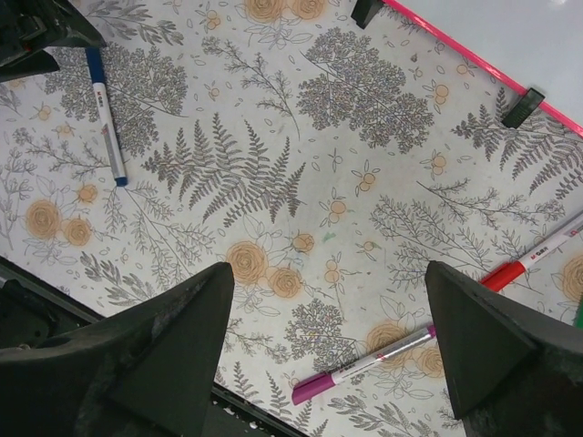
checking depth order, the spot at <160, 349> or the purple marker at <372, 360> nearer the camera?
The spot at <160, 349>.

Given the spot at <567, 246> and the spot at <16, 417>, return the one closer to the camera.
The spot at <16, 417>.

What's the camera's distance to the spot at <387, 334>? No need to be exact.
~334 mm.

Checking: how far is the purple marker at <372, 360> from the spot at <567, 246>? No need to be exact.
~187 mm.

